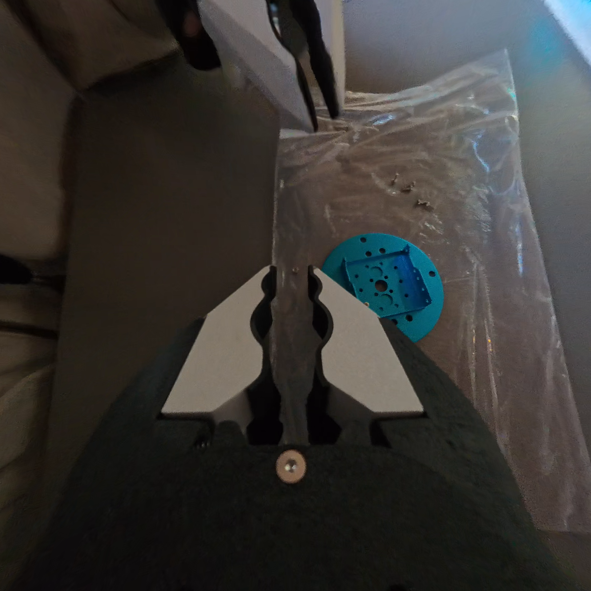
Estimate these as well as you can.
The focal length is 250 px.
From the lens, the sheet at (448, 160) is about 18.9 cm away.
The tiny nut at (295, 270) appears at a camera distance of 17.2 cm.
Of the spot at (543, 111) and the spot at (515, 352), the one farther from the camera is the spot at (543, 111).
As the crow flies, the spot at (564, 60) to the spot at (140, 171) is 36.7 cm.
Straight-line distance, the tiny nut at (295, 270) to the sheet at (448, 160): 14.5 cm.
